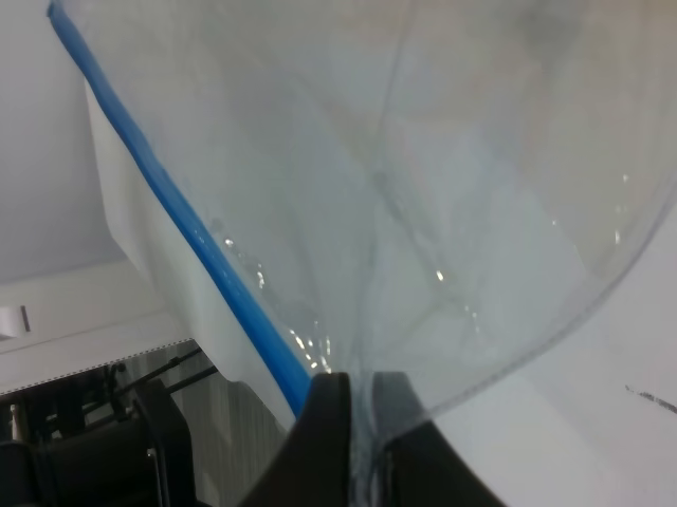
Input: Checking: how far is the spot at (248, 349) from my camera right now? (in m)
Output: Its depth is about 0.51 m.
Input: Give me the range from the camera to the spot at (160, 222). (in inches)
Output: It's about 26 in away.
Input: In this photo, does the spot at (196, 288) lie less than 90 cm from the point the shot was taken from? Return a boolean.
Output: True
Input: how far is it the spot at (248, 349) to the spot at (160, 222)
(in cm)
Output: Roughly 22 cm.
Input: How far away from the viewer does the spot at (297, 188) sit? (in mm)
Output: The camera is 376 mm from the spot at (297, 188).
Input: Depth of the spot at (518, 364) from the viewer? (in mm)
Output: Estimated at 251 mm.
